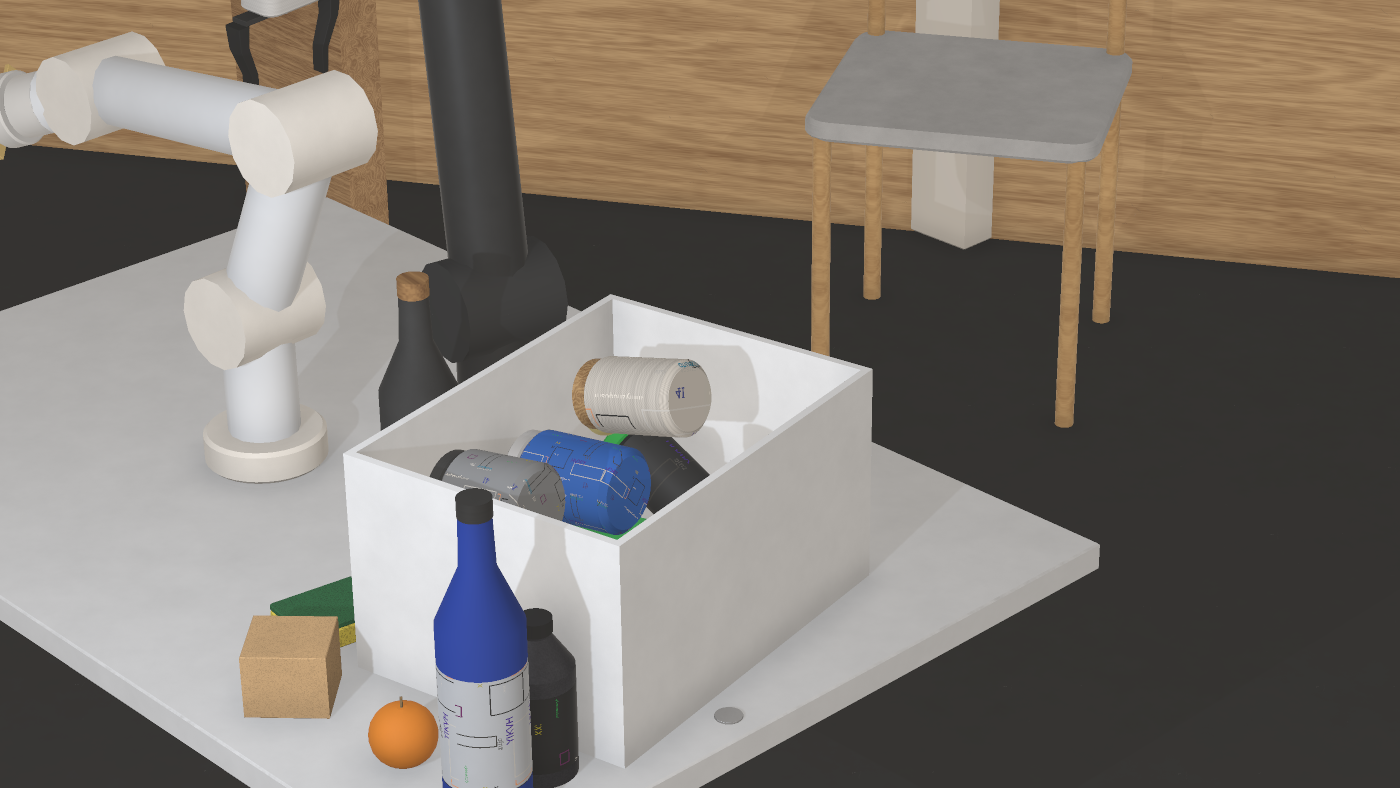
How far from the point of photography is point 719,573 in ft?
8.870

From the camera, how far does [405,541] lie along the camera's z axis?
2703mm

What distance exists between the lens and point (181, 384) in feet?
10.915

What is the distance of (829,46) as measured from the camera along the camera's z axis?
5.213 metres

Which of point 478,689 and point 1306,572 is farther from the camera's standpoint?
point 1306,572

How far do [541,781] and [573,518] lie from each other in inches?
11.44

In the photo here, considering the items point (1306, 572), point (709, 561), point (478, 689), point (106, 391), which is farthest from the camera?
point (1306, 572)

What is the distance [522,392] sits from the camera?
2901mm

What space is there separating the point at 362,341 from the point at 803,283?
1803mm

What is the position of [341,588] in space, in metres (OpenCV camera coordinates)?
(-0.336, 0.182, 2.878)

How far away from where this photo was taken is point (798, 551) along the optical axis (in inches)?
110.82

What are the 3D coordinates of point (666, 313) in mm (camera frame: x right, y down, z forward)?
(-32, -77, 2958)

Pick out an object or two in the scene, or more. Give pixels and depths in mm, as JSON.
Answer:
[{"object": "coin", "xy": [728, 715], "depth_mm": 2722}, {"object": "jar", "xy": [592, 478], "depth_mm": 2787}]

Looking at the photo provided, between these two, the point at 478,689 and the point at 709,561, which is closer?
the point at 478,689

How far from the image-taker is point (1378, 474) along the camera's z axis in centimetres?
451.1

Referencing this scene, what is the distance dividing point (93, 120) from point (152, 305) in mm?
332

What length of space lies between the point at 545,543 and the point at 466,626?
0.148 m

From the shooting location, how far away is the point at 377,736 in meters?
2.630
